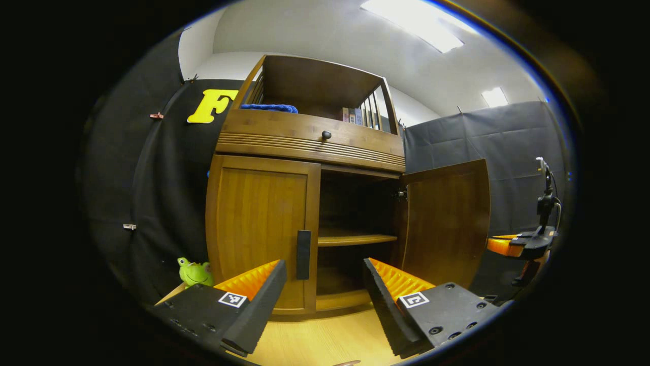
What's the camera's distance to the spot at pixel column 209, row 94 in meters?
Roughly 0.71 m

Give the pixel coordinates of the brown wooden double-door shoe cabinet.
column 310, row 147

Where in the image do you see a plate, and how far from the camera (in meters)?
No plate in view

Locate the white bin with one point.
Not found

